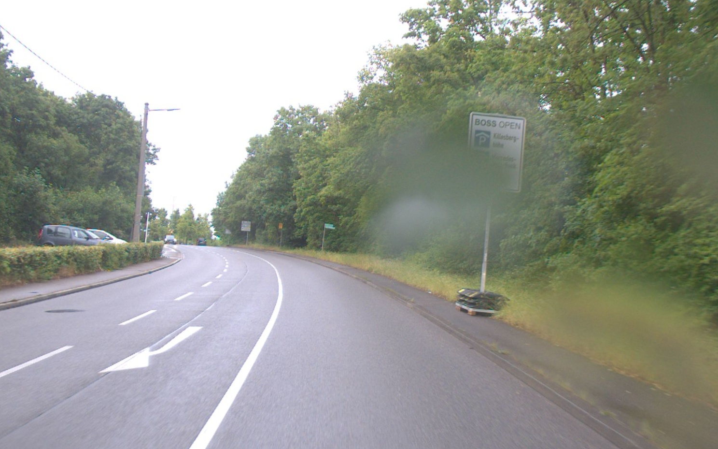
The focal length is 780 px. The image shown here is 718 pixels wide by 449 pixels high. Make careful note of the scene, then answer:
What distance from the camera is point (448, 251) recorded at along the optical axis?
1360 inches

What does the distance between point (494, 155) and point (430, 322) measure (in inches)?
160

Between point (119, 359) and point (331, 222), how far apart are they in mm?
61174

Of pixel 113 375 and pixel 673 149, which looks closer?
pixel 113 375

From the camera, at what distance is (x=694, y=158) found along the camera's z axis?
14.6 m

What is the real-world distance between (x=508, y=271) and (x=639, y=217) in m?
11.0

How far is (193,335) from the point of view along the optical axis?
12734 millimetres

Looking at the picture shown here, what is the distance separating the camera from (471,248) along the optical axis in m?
30.8

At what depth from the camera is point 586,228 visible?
60.7 ft

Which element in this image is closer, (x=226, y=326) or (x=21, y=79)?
(x=226, y=326)

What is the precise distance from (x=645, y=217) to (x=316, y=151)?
5910 cm

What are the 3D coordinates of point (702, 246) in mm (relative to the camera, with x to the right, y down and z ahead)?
(5211, 316, 11747)

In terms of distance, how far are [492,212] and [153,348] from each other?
1862 cm

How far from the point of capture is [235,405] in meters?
7.41

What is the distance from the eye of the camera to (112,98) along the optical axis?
78.7m

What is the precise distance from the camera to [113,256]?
33434mm

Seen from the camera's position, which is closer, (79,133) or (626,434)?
(626,434)

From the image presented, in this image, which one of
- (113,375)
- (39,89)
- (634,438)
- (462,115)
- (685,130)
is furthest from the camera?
(39,89)

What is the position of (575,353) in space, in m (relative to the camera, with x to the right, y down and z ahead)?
(3.05, 1.72, 10.90)

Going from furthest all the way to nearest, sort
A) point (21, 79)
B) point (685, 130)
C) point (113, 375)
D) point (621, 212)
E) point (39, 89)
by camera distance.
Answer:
point (39, 89) > point (21, 79) > point (621, 212) > point (685, 130) > point (113, 375)

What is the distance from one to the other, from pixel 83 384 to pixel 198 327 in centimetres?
552

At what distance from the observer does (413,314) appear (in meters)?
17.3

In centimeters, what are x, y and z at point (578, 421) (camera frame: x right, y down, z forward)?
(198, 168, 694)
